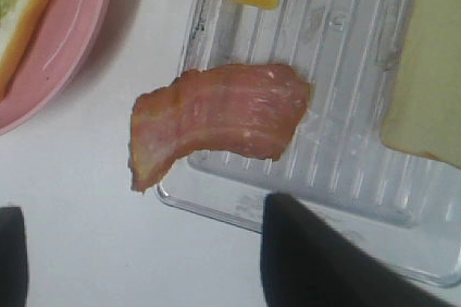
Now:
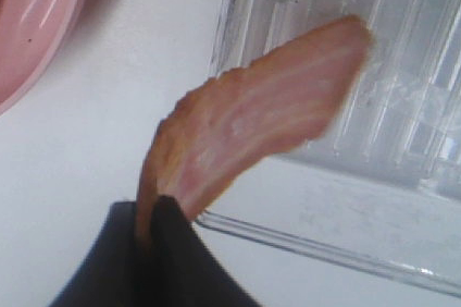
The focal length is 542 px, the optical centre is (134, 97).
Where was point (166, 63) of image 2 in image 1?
hidden
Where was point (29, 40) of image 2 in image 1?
[48, 78]
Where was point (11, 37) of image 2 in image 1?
[34, 76]
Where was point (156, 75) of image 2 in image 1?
hidden
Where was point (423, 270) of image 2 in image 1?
hidden
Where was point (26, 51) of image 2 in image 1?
[44, 85]
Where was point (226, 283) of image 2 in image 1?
on the gripper
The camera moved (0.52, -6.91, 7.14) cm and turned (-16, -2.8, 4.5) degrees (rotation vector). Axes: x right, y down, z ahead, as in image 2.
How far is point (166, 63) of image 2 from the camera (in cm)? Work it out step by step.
Same point in image 1: hidden, so can't triangulate
Depth by eye: about 22.2 cm
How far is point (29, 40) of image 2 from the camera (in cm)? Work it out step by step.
Same point in image 1: (48, 78)
Lens distortion: small
Corrected for the turn = (48, 78) rotated by (16, 2.8, -4.5) degrees = (64, -72)
Shift in y = -72 - 40 = -112 px
Pixels from centre = -72 - 97 = -169 px
Depth = (focal length * move down - pixels from centre * move ahead) / shift = (542 * (-6.91) - (-169) * 7.14) / (-112) = (-3745.22 - (-1206.66)) / (-112) = -2538.56 / (-112) = 22.7 cm
